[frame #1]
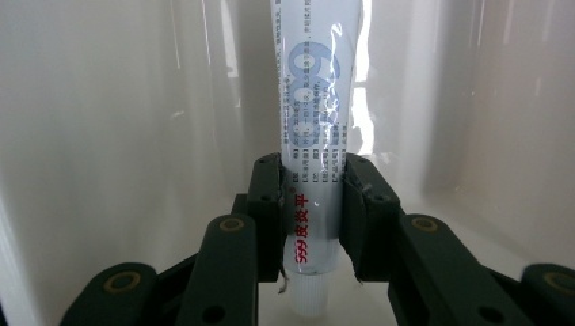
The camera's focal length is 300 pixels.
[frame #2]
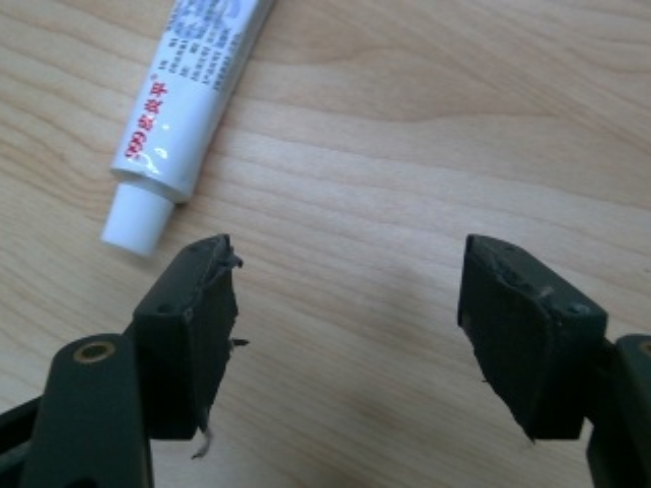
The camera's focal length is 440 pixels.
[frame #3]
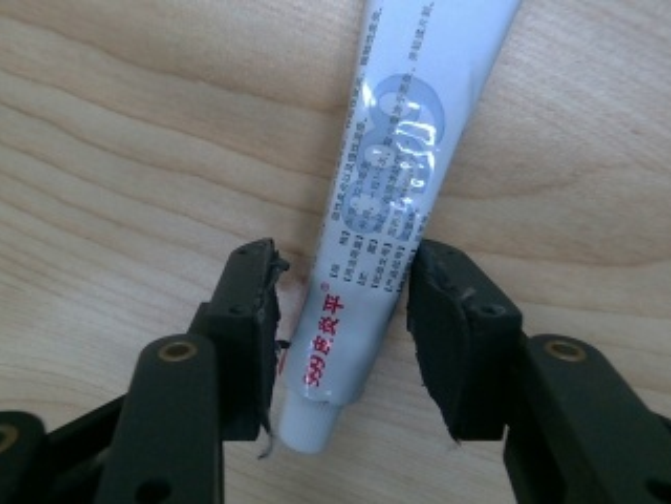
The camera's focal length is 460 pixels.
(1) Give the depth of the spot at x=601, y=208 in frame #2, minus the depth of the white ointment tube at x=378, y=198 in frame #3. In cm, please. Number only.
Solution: 4.6
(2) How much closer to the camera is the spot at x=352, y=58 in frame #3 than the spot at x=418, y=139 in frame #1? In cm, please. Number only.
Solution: 7.8
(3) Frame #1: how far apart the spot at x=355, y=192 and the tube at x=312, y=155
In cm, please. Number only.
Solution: 1.6
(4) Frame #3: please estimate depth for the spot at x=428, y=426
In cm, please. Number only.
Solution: 12.9
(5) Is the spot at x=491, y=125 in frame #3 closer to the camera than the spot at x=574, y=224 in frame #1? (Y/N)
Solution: Y
